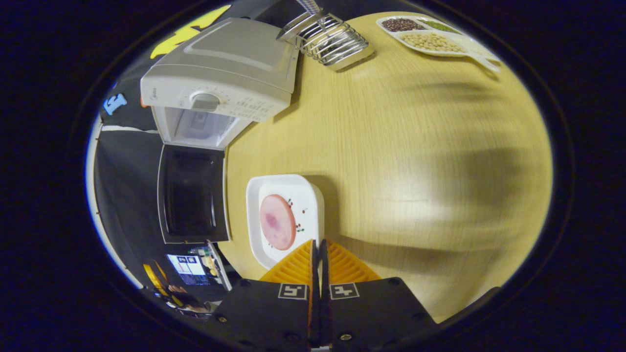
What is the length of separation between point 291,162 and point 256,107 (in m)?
0.103

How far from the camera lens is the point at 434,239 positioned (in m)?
0.091

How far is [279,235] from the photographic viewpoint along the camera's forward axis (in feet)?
0.647

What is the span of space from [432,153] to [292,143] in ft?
0.579

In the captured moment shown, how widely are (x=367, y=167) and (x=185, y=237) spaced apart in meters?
0.542

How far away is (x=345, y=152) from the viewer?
0.160 metres

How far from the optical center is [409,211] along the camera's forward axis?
0.111 metres

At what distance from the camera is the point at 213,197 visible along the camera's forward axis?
43.2 cm

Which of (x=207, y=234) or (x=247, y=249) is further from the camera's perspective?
(x=207, y=234)

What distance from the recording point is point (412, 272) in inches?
3.83

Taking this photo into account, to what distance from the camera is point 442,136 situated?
90mm

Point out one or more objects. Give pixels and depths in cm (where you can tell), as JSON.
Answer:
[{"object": "wire rack", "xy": [327, 41]}, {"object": "white square plate", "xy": [313, 195]}, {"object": "bean tray", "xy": [430, 34]}, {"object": "pink slice", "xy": [277, 221], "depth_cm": 20.0}]

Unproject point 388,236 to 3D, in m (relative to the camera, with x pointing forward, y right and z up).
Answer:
(0.122, 0.069, -0.060)

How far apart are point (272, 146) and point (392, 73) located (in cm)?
21.6

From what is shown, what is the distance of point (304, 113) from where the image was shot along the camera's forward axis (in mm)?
202

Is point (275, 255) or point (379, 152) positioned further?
point (275, 255)

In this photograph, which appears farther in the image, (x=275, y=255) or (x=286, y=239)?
(x=275, y=255)

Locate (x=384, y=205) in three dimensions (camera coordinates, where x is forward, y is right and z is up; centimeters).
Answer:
(12.8, 6.4, -2.6)
